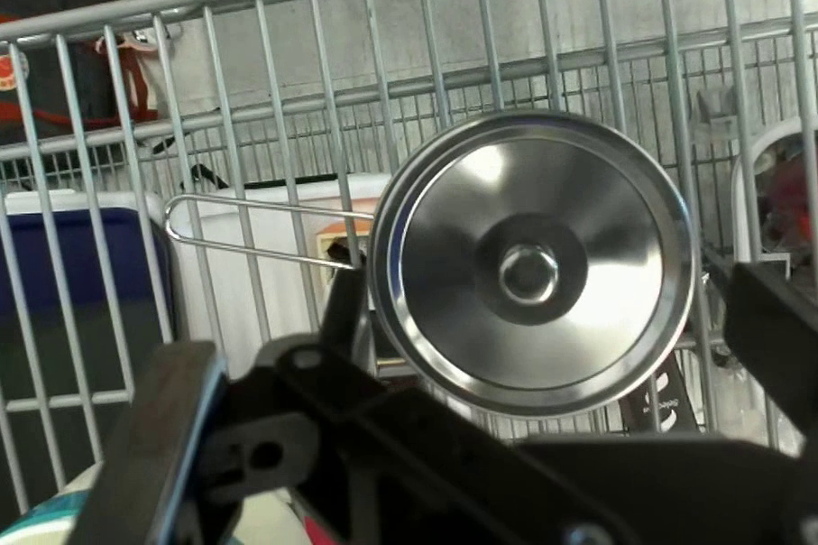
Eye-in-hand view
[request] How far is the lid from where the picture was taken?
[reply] 22.9 centimeters from the camera.
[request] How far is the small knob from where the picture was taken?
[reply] 22.4 centimeters from the camera.
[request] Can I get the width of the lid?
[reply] Something like 11.0 centimeters.
